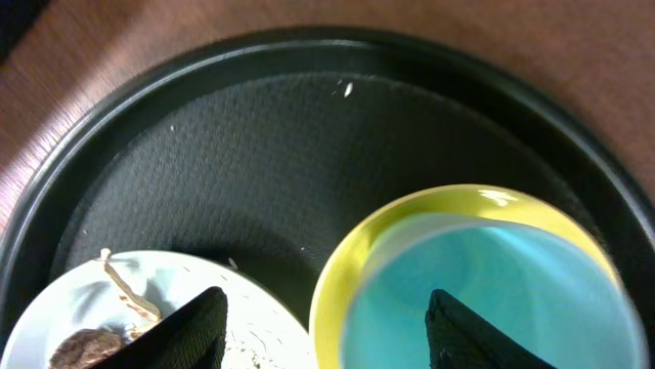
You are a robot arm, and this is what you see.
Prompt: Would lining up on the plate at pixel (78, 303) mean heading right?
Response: no

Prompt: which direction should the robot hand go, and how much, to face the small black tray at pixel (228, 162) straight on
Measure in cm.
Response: 5.2 centimetres left / 0.7 centimetres up

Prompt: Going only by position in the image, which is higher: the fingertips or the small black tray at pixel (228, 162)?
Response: the small black tray at pixel (228, 162)

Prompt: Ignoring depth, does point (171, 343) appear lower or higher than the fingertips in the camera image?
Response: lower

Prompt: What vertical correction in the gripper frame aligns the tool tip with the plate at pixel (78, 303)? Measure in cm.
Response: 7.0 centimetres down

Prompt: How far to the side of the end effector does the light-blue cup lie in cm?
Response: 9.0 centimetres right

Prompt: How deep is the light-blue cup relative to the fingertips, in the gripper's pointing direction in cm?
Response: 4.4 centimetres

